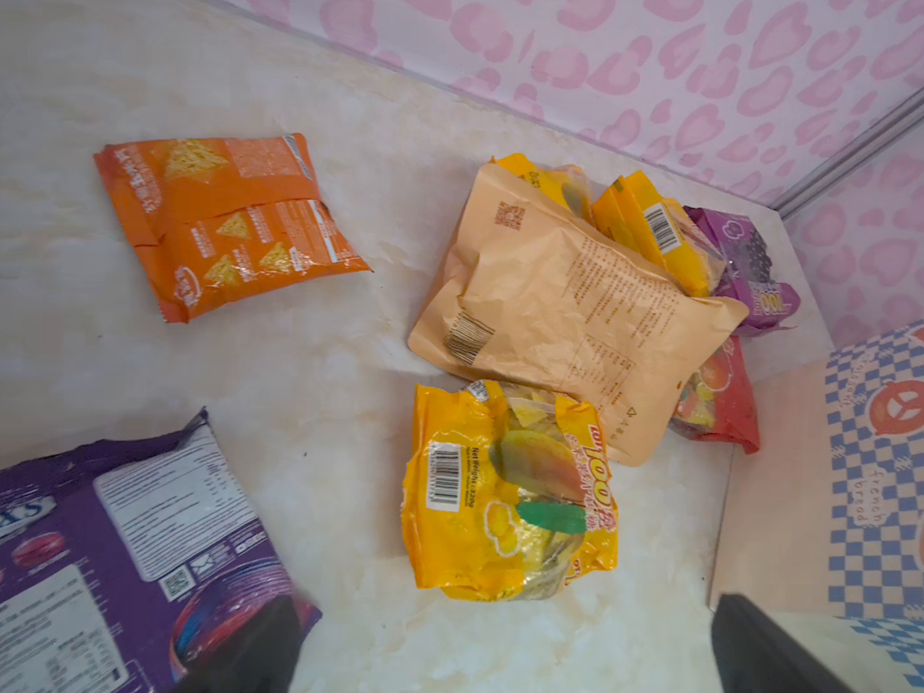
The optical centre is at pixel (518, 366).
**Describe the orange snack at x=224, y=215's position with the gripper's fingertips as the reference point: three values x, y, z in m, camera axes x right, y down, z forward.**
[-0.193, -0.151, 0.206]

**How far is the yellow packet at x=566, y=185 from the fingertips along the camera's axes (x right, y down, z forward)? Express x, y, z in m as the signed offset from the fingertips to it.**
[0.057, -0.209, 0.305]

